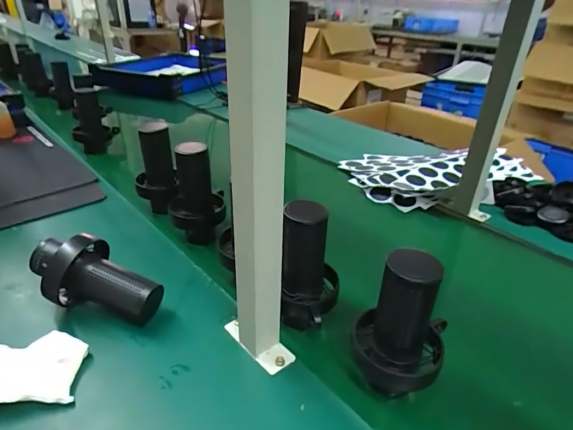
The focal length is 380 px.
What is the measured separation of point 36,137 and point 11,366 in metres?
0.768

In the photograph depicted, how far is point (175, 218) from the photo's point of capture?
640 mm

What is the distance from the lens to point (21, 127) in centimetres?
102.9

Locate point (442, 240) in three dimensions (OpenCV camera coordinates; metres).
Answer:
(0.324, 0.053, 0.798)

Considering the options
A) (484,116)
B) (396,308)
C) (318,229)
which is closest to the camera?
(396,308)

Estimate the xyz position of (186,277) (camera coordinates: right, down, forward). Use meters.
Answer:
(-0.159, 0.100, 0.613)

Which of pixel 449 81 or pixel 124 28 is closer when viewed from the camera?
pixel 449 81

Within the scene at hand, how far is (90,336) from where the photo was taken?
0.482 m

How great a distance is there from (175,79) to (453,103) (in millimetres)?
1475

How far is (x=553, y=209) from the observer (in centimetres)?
74.3

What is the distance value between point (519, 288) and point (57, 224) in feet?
2.902

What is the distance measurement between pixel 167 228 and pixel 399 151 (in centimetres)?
73.0

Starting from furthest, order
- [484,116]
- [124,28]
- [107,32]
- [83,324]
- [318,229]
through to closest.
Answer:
[124,28] → [107,32] → [484,116] → [83,324] → [318,229]

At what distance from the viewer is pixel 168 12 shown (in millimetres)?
2374

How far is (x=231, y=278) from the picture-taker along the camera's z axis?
589mm

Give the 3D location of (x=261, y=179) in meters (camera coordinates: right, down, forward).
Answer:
(-0.050, -0.071, 0.765)

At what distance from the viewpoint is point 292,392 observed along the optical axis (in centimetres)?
43.1

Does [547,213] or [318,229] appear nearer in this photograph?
[318,229]

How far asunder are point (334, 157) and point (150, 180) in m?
0.530

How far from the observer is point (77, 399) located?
1.379ft

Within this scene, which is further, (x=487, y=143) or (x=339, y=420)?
(x=487, y=143)

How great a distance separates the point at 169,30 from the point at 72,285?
94.40 inches

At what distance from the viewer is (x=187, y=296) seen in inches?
22.37
